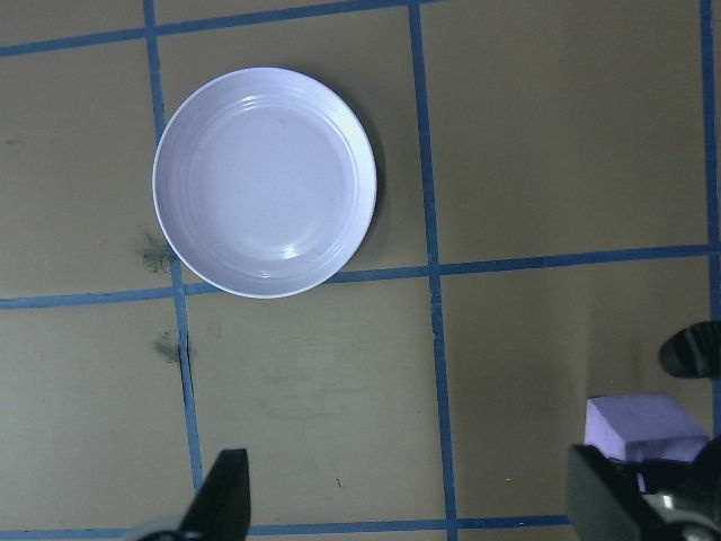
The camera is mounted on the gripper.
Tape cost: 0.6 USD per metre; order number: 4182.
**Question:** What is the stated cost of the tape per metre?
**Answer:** The stated cost of the tape is 0.6 USD per metre.

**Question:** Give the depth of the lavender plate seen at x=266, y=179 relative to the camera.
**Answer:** 47.5 cm

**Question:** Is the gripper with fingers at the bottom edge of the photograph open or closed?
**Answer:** The gripper is open.

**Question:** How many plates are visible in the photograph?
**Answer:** There is one plate visible.

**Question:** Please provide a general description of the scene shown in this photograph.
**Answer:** The photograph shows a tan surface divided into a grid by strips of blue tape, with a round, pale plate resting towards the upper left. A light purple block is visible near the lower right, close to some dark objects. Dark gripper fingers appear along the bottom edge of the view.

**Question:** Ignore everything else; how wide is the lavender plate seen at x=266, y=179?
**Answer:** 19.9 cm

